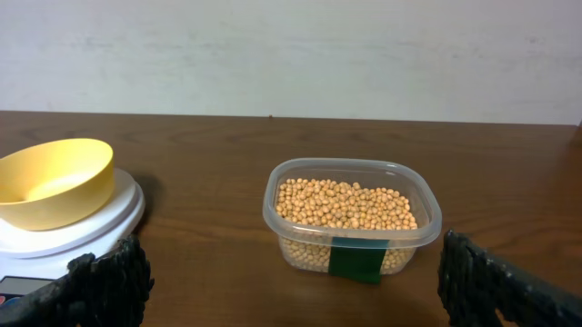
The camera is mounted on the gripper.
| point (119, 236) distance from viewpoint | 0.31 meters |
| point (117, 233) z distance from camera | 0.30 meters |
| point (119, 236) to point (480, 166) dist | 0.50 meters |
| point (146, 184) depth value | 0.42 meters |
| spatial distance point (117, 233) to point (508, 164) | 0.55 meters |
